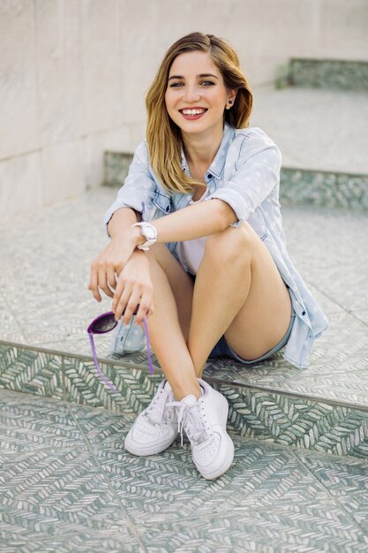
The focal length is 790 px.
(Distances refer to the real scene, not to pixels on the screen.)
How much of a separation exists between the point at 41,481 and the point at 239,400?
0.65 m

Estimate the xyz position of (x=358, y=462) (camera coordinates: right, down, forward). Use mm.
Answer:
(522, 555, 2350)

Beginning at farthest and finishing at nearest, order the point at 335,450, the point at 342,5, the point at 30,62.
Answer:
the point at 342,5 → the point at 30,62 → the point at 335,450

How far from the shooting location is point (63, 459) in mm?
2357

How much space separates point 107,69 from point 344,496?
3311mm

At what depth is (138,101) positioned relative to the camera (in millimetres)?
5184

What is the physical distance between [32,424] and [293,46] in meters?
5.81

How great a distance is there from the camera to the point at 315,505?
2.14 meters

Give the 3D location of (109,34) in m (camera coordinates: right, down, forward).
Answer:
(-0.44, -1.45, 4.72)

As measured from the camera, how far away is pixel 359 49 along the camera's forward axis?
26.3 feet

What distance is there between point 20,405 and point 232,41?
14.8ft

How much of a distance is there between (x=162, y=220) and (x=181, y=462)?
73 cm

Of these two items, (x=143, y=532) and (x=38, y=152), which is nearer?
(x=143, y=532)

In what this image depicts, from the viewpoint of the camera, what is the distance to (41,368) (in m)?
2.72

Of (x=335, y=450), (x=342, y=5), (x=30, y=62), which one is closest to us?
(x=335, y=450)

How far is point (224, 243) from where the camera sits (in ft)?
7.24

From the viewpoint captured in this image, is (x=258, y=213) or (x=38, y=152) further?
(x=38, y=152)

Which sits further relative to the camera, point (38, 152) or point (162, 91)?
point (38, 152)

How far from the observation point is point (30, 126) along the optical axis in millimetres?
4199

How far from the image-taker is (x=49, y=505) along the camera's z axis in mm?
2139

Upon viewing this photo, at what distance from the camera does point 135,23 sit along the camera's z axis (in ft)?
16.3

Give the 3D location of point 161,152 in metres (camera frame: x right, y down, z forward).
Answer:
(-0.07, -0.39, 2.46)

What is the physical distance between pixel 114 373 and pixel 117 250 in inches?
24.0
